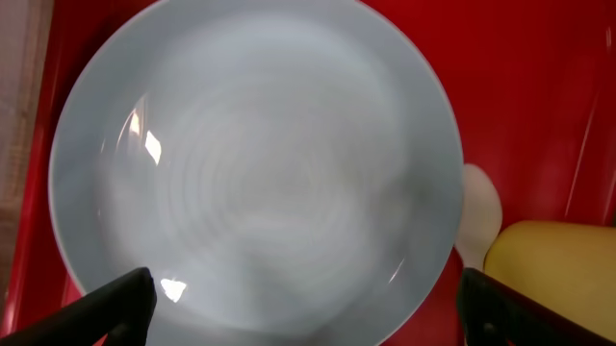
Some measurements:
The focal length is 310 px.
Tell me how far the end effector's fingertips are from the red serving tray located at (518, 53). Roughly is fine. Measured from the fingertips, the red serving tray located at (518, 53) is 18cm away.
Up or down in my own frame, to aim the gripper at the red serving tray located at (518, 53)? In the tool frame, the vertical direction toward the red serving tray located at (518, 53) is up.
